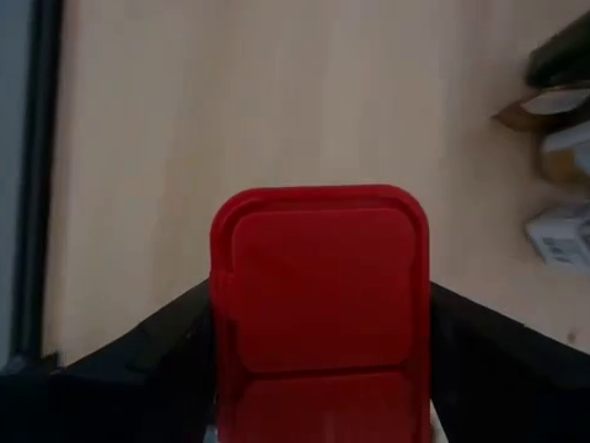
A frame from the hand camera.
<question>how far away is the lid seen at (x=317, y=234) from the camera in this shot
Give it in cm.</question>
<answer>8.2 centimetres</answer>
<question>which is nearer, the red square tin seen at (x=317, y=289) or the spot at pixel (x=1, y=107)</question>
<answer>the red square tin seen at (x=317, y=289)</answer>
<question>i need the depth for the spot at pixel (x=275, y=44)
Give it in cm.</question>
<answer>35.4 centimetres</answer>
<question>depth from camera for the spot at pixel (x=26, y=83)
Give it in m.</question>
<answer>0.364 metres</answer>
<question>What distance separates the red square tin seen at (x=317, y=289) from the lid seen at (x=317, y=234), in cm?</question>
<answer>1.1 centimetres</answer>
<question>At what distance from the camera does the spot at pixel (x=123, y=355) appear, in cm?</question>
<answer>6.2 centimetres</answer>
